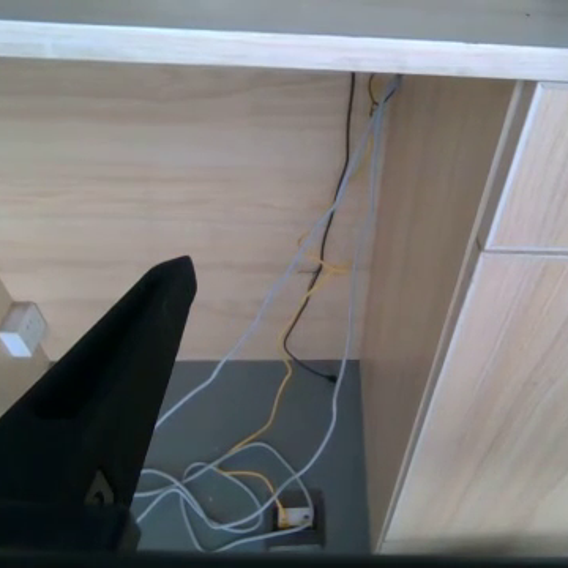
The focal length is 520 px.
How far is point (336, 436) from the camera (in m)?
1.181
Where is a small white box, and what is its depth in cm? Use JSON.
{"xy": [19, 330], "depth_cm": 107.8}
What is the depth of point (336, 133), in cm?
85.1
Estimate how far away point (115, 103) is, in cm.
80.6
